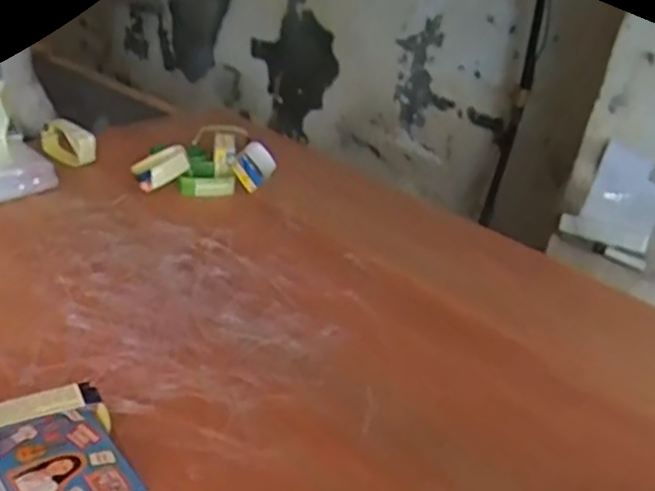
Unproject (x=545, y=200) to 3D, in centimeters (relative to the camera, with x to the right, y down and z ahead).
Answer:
(33.3, -6.8, 99.9)

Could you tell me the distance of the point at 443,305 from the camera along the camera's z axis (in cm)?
61.7

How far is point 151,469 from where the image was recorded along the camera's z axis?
392mm

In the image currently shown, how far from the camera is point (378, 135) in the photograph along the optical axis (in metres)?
1.473

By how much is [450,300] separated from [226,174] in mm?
322

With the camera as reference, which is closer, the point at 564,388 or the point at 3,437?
the point at 3,437

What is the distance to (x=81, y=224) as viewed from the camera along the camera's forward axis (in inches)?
25.82

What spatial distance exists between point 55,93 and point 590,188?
882 mm

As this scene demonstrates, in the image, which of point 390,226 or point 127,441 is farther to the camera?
point 390,226

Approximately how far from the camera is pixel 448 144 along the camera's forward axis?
1.321 metres

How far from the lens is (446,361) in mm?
544

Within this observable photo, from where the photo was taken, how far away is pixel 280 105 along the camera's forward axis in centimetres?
172.5

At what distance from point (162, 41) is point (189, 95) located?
0.225 metres

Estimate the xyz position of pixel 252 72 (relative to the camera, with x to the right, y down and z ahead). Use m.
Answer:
(-0.203, -0.468, 1.769)

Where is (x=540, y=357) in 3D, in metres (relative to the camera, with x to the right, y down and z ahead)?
(0.181, 0.096, 0.556)

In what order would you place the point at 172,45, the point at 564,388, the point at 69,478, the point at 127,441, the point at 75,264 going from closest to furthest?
the point at 69,478 < the point at 127,441 < the point at 564,388 < the point at 75,264 < the point at 172,45

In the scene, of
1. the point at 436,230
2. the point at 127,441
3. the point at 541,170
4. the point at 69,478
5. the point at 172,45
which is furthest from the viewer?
the point at 172,45

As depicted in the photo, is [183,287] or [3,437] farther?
[183,287]

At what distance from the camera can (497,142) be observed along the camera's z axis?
3.925ft

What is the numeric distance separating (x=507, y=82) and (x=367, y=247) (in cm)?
60.3

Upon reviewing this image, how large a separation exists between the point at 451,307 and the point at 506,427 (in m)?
0.154

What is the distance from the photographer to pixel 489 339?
0.582 m

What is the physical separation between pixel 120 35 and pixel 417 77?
1.413 metres
